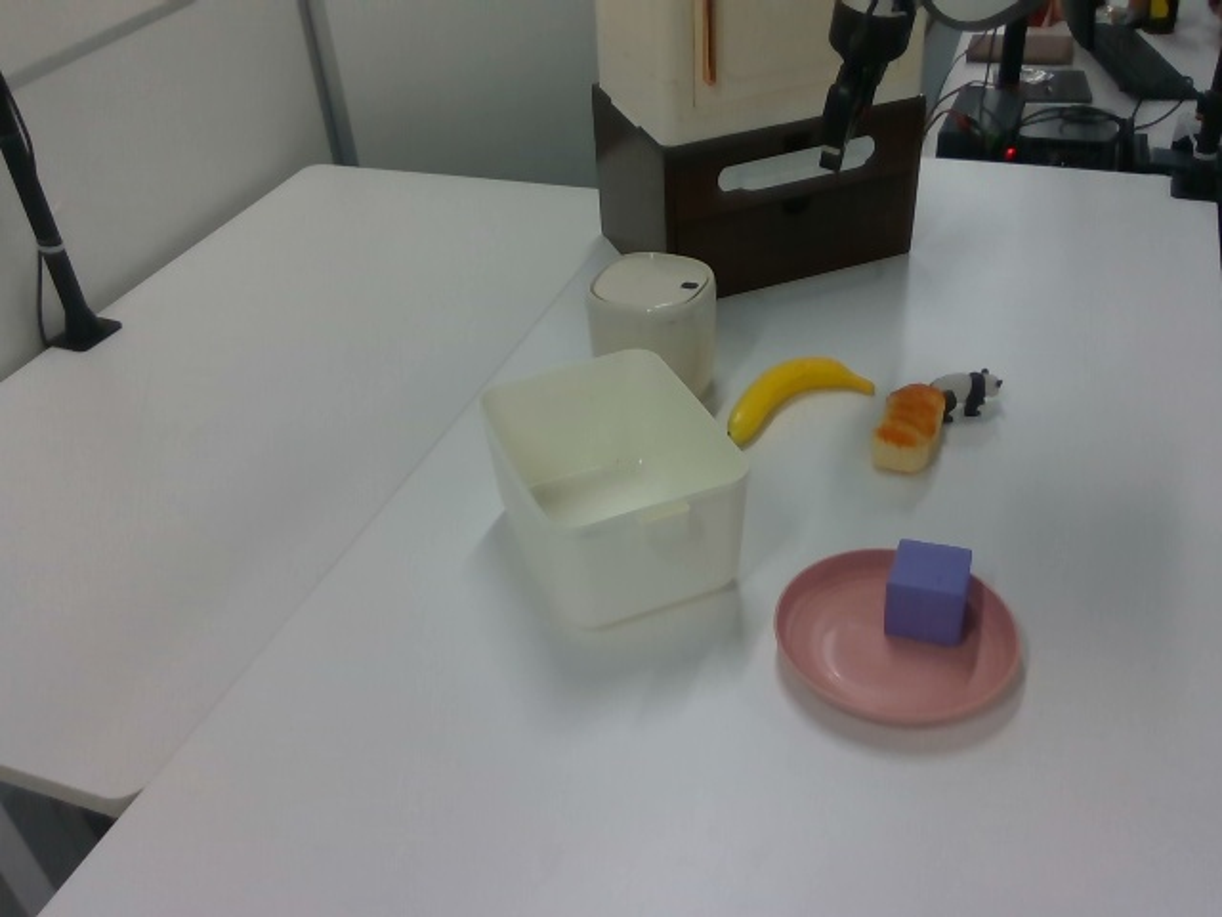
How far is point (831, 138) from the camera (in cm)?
111.5
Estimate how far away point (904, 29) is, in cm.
105.8
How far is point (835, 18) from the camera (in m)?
1.08
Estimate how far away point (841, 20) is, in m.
1.07
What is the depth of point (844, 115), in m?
1.09
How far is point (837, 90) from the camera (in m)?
1.08
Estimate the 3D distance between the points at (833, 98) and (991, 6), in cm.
20.8
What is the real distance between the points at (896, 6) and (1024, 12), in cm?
14.9
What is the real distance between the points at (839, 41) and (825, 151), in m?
0.11
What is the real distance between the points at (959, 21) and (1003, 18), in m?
0.03
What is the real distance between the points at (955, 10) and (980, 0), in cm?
2.1
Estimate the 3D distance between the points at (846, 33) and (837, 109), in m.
0.07
